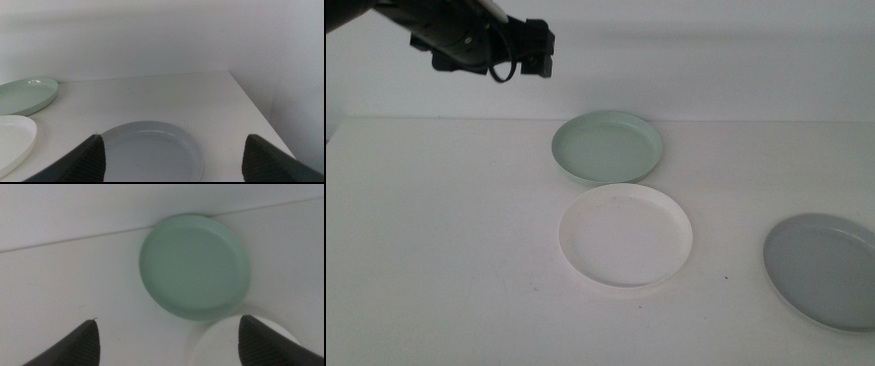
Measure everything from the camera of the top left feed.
Input: by how far is the grey bowl @ (146,152) above or below the gripper axis in the wrist cam image
Answer in a sentence.
Output: The gripper's vertical error to the grey bowl @ (146,152), expressed in its own frame, is 0.152 m down.
Input: Check whether the white bowl @ (14,139) lies right of the TCP. Write 1 for yes and 0 for no.
Output: 0
Input: How far does the hand need to go straight ahead to be even with the white bowl @ (14,139)? Answer in a sentence.
Output: Along the tool axis, the white bowl @ (14,139) sits beyond the tool tip by 0.262 m.
